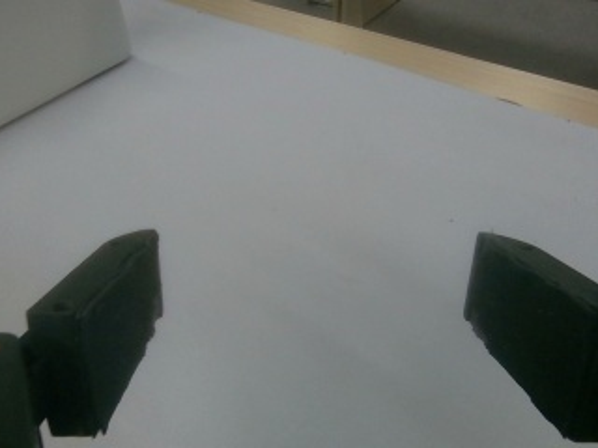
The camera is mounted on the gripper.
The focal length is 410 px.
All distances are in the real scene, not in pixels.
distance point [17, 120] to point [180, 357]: 274 millimetres
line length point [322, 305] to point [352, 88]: 216 millimetres
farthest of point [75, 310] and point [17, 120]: point [17, 120]
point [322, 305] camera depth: 222 millimetres
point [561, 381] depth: 73 millimetres
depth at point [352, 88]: 359 millimetres
